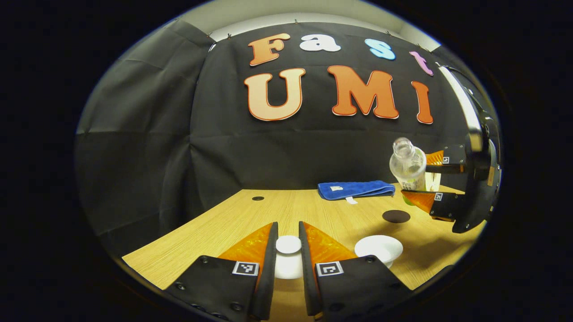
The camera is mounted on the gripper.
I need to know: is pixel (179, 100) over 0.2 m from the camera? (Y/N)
Y

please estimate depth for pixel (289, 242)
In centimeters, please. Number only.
10.3

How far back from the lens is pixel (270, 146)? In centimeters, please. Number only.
70.8

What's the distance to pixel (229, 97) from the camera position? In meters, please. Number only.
0.661

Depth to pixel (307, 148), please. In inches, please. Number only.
27.1

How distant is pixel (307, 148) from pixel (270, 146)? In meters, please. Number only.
0.185

